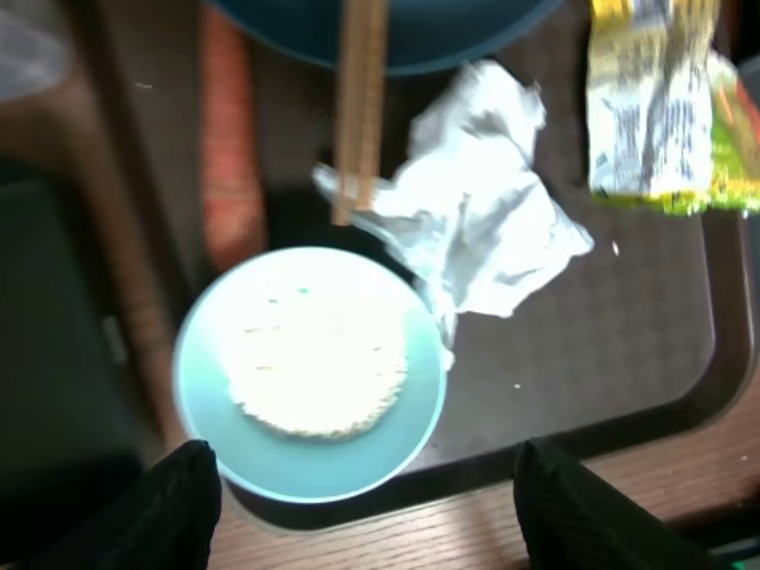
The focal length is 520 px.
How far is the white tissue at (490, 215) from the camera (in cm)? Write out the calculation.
Physical span ~ 9.6 cm
Endpoints: (416, 119), (543, 284)
Apparent span = sqrt((543 - 416)**2 + (284 - 119)**2) = 208 px
Depth = focal length * physical span / apparent span = 520 * 9.6 / 208 = 24.0 cm
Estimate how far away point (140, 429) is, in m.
0.28
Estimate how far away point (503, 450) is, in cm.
29.3
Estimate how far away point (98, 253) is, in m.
0.26
